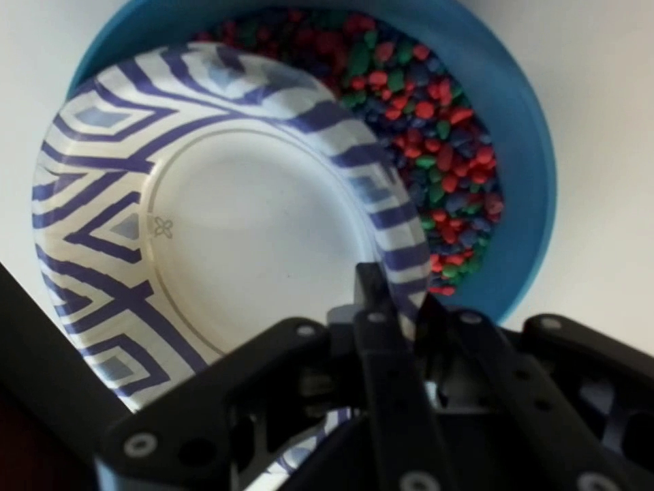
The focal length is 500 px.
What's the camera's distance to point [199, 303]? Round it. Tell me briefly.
About 0.22 m from the camera.
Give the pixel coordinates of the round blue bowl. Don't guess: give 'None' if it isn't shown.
[523, 176]
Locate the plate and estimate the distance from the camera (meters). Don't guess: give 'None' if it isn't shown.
[255, 224], 0.21 m
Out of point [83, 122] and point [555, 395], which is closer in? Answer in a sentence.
That's point [555, 395].
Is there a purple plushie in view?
No
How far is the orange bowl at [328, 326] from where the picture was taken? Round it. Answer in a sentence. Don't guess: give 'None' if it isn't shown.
None
